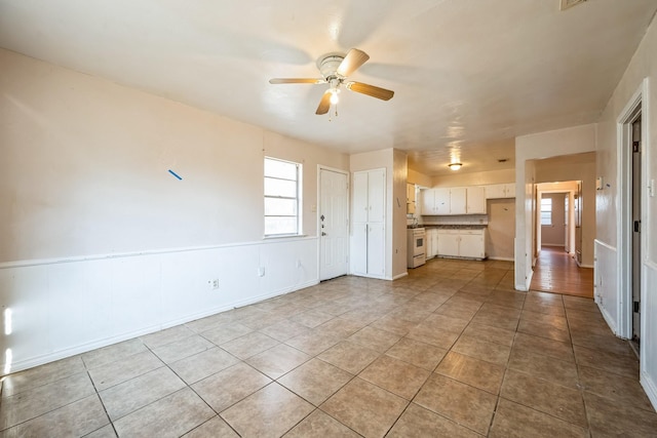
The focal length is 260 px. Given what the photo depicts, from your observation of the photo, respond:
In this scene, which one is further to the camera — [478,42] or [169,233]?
[169,233]

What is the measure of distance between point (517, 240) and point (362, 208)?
2.70m

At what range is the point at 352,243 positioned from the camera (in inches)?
219

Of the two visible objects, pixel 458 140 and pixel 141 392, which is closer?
pixel 141 392

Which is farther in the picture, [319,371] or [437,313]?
[437,313]

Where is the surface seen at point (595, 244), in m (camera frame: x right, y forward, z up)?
(3.75, 3.68, -0.36)

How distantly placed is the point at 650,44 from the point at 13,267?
5079mm

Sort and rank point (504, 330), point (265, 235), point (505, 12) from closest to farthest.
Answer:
1. point (505, 12)
2. point (504, 330)
3. point (265, 235)

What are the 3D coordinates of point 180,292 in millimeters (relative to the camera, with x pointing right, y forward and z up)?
(-1742, 3086, -868)

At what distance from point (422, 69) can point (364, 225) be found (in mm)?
3366

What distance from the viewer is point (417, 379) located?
199cm

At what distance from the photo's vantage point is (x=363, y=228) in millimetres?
5402

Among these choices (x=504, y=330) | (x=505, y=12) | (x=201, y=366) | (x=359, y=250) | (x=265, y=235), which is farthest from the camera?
(x=359, y=250)

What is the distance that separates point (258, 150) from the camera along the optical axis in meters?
3.90

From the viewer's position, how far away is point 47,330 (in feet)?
7.38

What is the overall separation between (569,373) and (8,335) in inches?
174

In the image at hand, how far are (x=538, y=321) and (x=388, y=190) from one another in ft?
9.72

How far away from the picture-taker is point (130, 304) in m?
2.70

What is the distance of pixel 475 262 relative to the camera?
7109mm

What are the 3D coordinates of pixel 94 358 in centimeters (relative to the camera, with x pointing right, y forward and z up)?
(-206, 232, -123)

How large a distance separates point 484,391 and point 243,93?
11.1 ft

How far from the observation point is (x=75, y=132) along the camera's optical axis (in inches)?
94.7

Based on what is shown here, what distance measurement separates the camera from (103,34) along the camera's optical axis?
6.31 ft
